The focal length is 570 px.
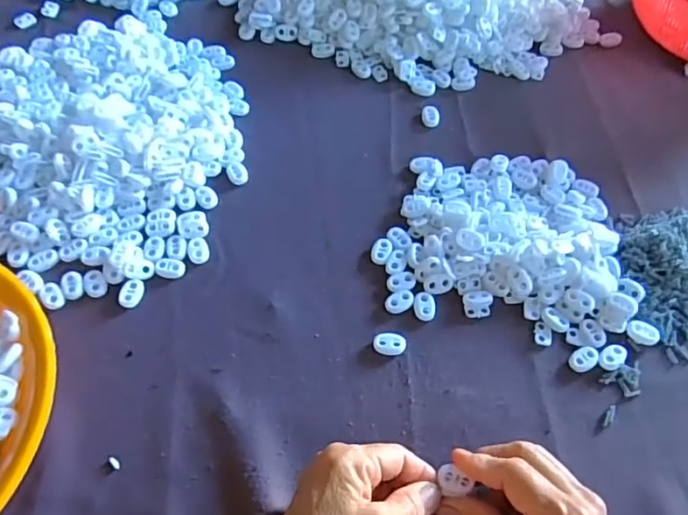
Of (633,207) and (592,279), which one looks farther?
(633,207)

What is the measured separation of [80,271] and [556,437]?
0.36 m

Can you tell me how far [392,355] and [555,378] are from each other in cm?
11.6

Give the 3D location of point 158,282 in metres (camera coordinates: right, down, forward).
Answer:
(-0.139, 0.020, 0.439)

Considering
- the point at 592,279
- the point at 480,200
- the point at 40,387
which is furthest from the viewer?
the point at 480,200

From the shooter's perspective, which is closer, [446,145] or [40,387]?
[40,387]

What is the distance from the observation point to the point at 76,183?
474 mm

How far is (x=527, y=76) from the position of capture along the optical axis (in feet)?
1.82

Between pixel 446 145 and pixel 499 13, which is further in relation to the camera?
pixel 499 13

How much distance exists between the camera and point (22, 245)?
1.490ft

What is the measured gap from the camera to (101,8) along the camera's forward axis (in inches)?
24.68

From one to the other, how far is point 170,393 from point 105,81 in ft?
1.02

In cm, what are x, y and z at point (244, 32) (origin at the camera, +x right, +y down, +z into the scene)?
(-9.9, -22.6, 59.5)

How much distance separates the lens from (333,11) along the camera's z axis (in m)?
0.58

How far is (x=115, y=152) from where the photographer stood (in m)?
0.49

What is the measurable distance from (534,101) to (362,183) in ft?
0.64

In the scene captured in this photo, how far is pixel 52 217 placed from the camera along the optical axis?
463 millimetres

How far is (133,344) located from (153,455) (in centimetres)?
8.5

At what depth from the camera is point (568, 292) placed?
1.350 ft

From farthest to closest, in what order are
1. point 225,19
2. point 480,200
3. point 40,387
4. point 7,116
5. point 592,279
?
point 225,19
point 7,116
point 480,200
point 592,279
point 40,387

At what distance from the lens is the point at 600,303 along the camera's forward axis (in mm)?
405

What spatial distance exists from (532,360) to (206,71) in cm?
39.7

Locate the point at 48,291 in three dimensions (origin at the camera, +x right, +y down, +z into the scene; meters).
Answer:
(-0.217, 0.026, 0.435)
